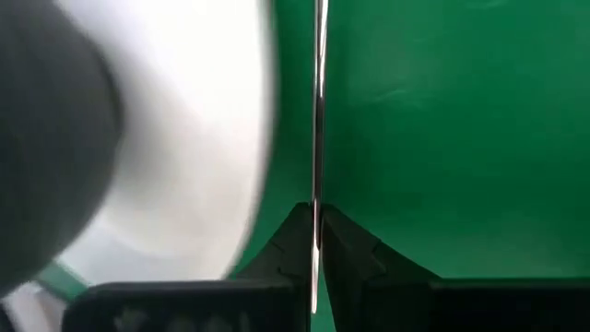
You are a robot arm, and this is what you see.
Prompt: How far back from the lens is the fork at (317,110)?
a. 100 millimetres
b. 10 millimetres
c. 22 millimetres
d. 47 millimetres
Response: a. 100 millimetres

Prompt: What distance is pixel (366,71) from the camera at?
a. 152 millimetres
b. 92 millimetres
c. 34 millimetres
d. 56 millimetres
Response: b. 92 millimetres

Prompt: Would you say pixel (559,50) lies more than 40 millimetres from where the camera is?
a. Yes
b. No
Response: a. Yes

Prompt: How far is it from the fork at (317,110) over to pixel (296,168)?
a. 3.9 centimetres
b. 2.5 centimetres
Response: b. 2.5 centimetres

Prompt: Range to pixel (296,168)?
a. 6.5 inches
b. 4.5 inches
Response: b. 4.5 inches

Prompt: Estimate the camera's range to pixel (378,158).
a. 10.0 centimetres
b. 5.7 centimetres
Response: a. 10.0 centimetres

